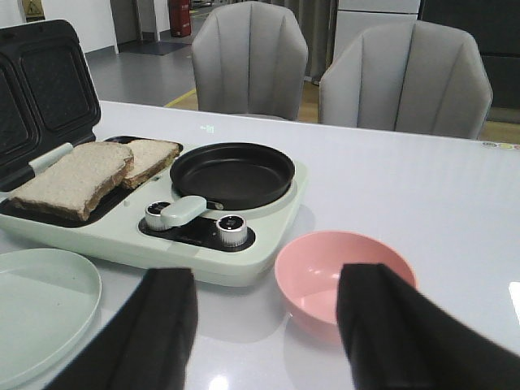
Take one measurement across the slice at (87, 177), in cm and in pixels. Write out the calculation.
Actual span ~ 13.3 cm
Opposite edges: (41, 212), (129, 148)
Span in pixels = sqrt((129 - 41)**2 + (212 - 148)**2) = 109 px
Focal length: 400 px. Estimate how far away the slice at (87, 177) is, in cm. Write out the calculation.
Distance = focal length * actual span / span in pixels = 400 * 13.3 / 109 = 48.8 cm
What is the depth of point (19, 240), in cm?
52.1
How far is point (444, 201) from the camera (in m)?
0.61
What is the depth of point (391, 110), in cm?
128.7
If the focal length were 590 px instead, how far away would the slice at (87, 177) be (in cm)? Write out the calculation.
Distance = focal length * actual span / span in pixels = 590 * 13.3 / 109 = 72.0 cm
